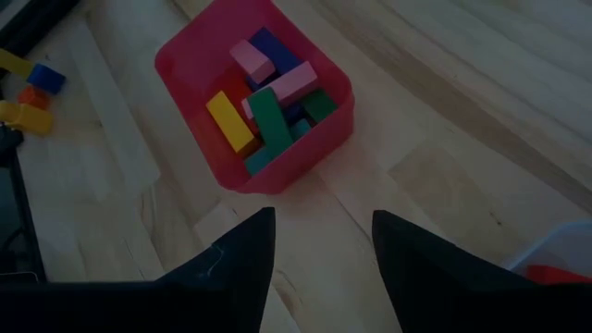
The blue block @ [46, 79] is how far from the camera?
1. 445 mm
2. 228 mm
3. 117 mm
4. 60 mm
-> 1.
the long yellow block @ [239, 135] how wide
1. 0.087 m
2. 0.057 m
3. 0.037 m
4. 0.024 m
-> 4.
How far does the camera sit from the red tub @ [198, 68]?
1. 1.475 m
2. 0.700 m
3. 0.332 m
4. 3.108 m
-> 3.
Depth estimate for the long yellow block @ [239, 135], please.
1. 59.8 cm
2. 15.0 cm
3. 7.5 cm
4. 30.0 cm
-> 4.
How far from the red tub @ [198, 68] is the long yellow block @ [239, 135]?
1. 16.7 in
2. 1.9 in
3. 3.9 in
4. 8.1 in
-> 3.
